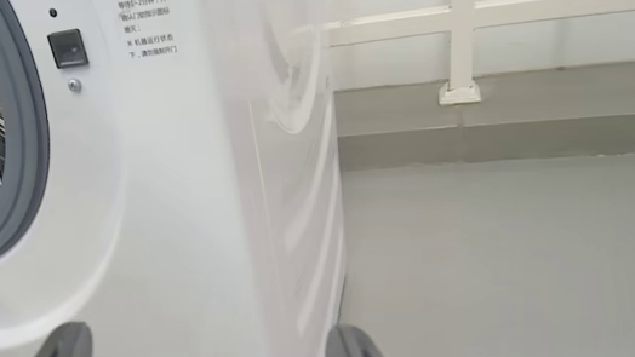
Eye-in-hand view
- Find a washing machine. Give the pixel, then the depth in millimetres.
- (192, 173), 379 mm
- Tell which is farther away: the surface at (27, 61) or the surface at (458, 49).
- My answer is the surface at (458, 49).
